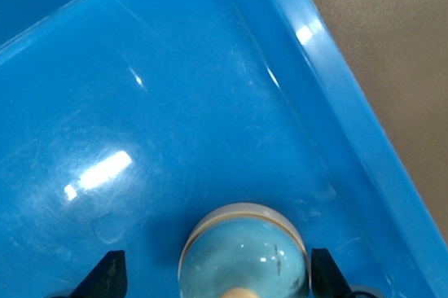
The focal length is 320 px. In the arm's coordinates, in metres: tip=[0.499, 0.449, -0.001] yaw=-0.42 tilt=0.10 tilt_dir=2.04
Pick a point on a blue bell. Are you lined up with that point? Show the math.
Blue bell: at (246, 269)
Where the gripper would land: (218, 255)
Offset right in the picture ≈ 0.017 m
Offset up in the picture ≈ 0.010 m, ignoring height (the point only appears below the landing spot because of the viewpoint)
Picture right, in the arm's axes = (cos(yaw), sin(yaw)) = (cos(-0.42), sin(-0.42)) = (0.913, -0.408)
Picture up, in the arm's axes = (-sin(yaw), cos(yaw)) = (0.408, 0.913)
Move = offset right · picture right + offset up · picture up = 0.017 · (0.913, -0.408) + 0.010 · (0.408, 0.913) = (0.020, 0.002) m
Target = tip + move = (0.499, 0.449) + (0.020, 0.002) = (0.519, 0.451) m
Length of the move = √(0.020² + 0.002²) = 0.02010 m
Lined up (within 0.02 m)? 0.02010 ≥ 0.02, so no
